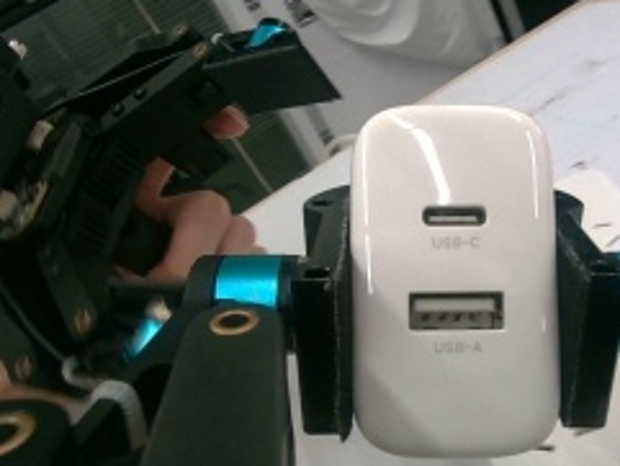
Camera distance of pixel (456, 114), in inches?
Around 3.9 in.
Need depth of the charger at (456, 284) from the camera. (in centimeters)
Around 9.1 cm.
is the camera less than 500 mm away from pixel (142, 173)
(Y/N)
Y.
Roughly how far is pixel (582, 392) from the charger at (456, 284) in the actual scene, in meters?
Around 0.027 m.
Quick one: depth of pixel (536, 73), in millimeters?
Around 514 mm.
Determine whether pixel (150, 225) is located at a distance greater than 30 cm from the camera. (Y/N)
N.
